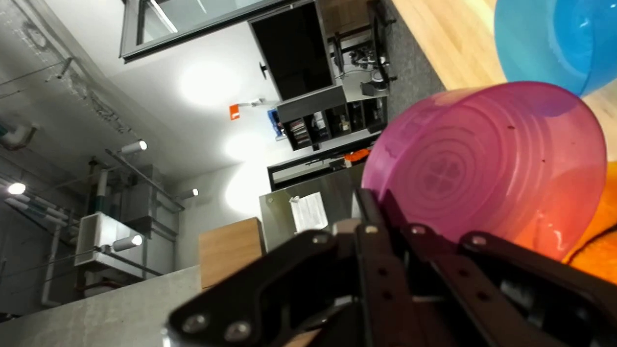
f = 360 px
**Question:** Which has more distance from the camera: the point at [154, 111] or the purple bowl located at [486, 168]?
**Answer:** the point at [154, 111]

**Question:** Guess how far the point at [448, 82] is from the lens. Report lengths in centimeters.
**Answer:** about 59.9 centimeters

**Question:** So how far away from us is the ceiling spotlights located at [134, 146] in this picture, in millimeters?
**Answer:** about 4564 millimeters

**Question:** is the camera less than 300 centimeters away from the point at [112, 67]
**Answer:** no

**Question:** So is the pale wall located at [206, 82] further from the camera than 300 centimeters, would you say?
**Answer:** yes

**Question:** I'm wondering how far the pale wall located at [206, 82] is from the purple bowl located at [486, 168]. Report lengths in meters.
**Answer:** about 4.593 meters

